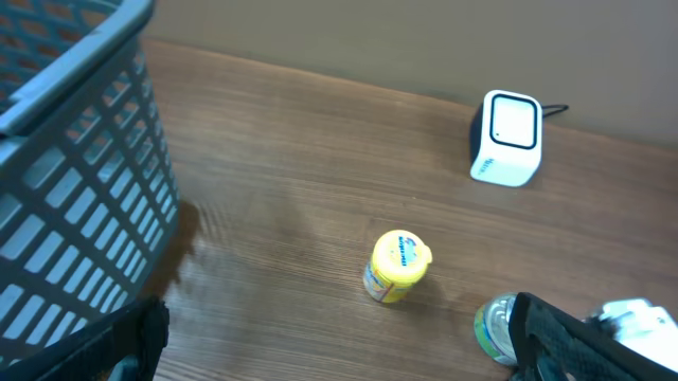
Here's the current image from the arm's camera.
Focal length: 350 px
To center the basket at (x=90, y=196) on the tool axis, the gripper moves 178 mm left and 39 mm down.
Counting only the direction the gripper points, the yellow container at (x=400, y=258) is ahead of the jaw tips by 209 mm.
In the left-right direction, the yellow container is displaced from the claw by 62 mm right.
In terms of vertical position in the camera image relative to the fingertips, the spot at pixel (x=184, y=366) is further down.
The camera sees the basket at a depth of 244 mm.
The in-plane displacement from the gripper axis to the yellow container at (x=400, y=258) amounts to 62 mm right and 140 mm down.
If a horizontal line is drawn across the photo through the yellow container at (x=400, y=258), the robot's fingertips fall below it.
